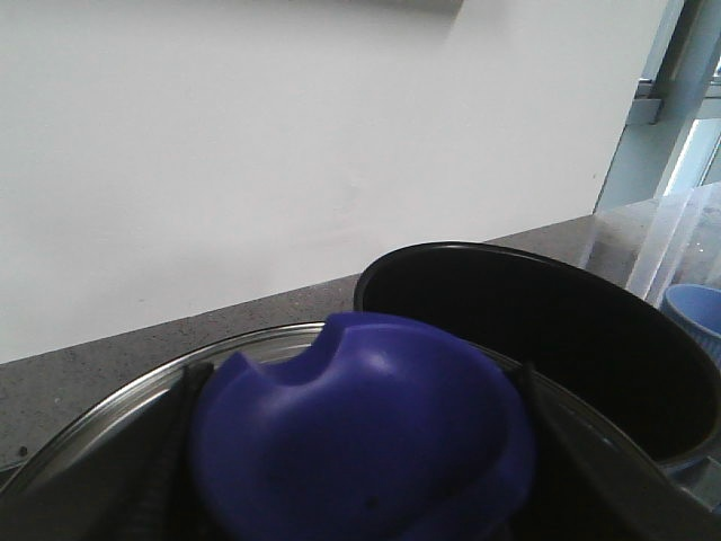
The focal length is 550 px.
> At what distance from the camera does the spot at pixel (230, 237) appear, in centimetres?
45.1 centimetres from the camera.
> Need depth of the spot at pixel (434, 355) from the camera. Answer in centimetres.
I'd estimate 9.3 centimetres.
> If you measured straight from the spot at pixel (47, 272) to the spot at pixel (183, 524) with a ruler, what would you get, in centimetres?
Roughly 34.9 centimetres in a straight line.
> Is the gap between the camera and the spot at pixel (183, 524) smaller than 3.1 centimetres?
No
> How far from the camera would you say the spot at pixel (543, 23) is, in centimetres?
56.5 centimetres from the camera.
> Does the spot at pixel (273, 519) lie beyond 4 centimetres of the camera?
Yes
